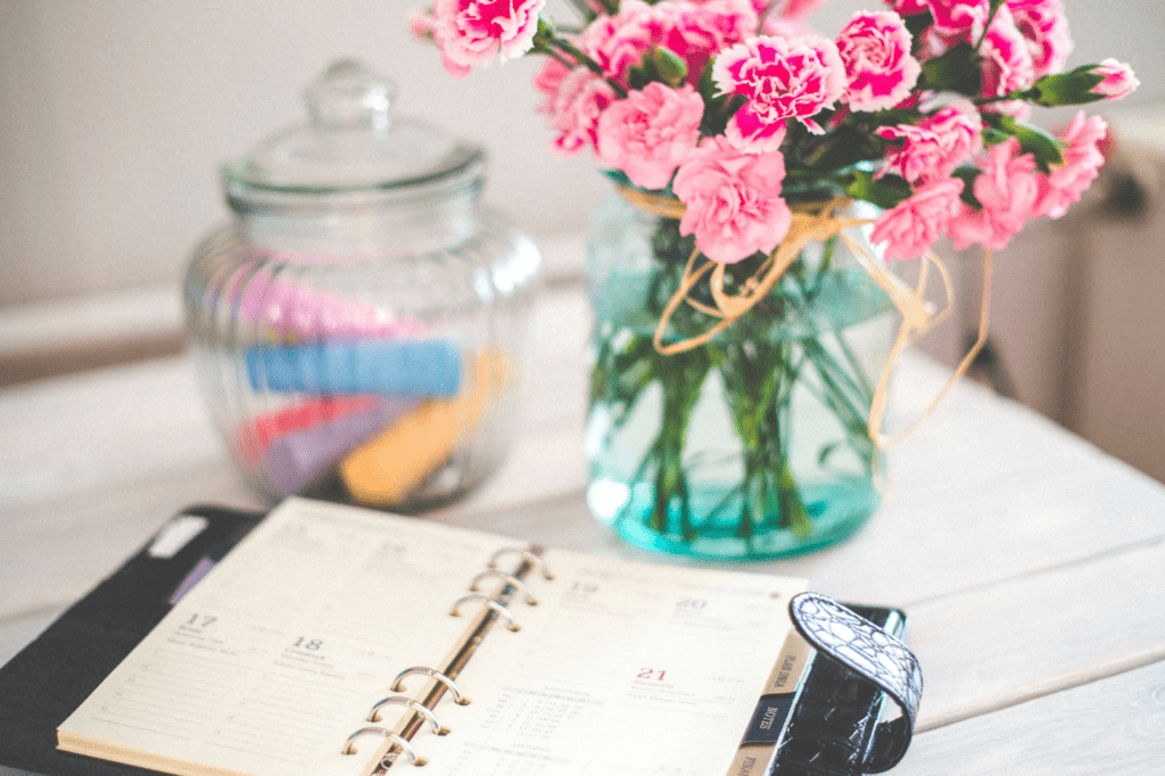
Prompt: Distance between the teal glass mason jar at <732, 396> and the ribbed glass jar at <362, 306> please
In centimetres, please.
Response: 17.0 centimeters

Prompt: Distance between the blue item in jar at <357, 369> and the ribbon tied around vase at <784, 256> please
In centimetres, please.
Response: 19.7 centimeters

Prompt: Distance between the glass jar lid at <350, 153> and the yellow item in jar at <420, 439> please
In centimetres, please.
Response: 13.0 centimeters

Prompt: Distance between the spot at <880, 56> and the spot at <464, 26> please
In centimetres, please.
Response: 14.3 centimeters

